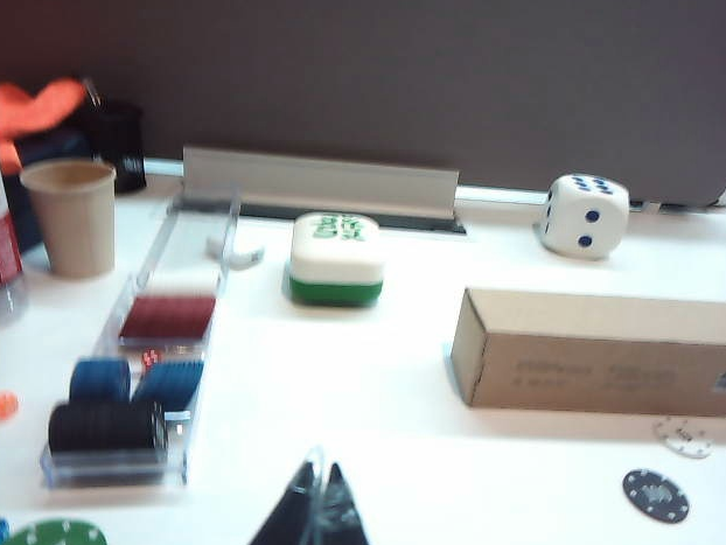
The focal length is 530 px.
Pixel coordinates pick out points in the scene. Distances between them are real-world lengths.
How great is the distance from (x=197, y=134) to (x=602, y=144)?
56.0 centimetres

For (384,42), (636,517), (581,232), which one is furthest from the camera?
(384,42)

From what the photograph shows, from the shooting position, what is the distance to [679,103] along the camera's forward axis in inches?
28.31

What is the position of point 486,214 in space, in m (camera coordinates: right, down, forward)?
(0.172, -0.081, 0.735)

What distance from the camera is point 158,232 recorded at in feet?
1.914

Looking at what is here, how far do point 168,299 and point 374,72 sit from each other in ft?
1.396

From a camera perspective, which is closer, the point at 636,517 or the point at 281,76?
the point at 636,517

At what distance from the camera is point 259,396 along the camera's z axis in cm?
37.4

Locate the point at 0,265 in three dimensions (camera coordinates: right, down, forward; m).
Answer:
(-0.265, -0.005, 0.393)

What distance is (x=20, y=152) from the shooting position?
1.607 ft

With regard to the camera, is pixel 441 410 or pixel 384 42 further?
pixel 384 42

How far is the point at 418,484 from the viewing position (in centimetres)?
31.9

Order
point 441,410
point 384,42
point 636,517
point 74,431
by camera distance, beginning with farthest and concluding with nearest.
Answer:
point 384,42 → point 441,410 → point 636,517 → point 74,431

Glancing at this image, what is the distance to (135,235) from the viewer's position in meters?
0.577

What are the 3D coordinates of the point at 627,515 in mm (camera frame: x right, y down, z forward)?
(157, 144, 313)

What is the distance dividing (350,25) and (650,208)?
0.519 meters

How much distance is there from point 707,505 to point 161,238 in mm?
522

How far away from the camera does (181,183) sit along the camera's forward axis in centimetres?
72.0

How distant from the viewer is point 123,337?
1.265 ft

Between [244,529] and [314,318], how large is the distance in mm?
208

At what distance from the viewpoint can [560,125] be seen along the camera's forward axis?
72.8cm

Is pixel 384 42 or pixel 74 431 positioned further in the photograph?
pixel 384 42

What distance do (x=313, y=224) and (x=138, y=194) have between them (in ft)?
0.989
